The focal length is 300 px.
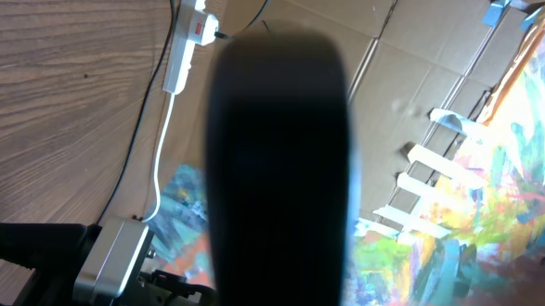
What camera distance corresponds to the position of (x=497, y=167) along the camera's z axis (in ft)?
3.499

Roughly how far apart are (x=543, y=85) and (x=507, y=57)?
0.170 metres

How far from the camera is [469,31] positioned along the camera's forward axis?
882 millimetres

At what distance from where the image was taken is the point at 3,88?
20.7cm

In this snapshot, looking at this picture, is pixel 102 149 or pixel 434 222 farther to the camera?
pixel 434 222

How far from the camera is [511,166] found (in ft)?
3.488

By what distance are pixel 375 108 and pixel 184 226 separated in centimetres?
84.4

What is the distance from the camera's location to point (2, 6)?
0.187m

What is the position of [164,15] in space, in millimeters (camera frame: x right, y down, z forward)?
(-155, -199, 436)

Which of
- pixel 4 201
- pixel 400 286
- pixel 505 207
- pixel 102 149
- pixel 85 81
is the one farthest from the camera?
pixel 505 207

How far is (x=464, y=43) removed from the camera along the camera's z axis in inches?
35.25

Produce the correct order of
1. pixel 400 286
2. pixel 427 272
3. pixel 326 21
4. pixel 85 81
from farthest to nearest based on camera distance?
pixel 427 272
pixel 326 21
pixel 85 81
pixel 400 286

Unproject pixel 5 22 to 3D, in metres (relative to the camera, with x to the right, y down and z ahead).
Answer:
(-0.167, -0.082, 0.192)

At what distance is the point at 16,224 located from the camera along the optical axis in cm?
19.7

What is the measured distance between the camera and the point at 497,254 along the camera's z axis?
4.042 feet

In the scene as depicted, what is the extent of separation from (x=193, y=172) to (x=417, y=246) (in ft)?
3.108

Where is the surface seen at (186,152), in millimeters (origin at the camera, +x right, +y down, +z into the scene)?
(-290, -2, 1025)

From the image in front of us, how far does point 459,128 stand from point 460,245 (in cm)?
53.3

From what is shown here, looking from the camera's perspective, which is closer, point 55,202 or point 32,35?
point 32,35

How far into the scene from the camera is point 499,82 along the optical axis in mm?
940

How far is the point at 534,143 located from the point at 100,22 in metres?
1.311

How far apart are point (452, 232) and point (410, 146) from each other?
0.448 metres

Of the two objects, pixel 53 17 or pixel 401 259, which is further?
pixel 401 259
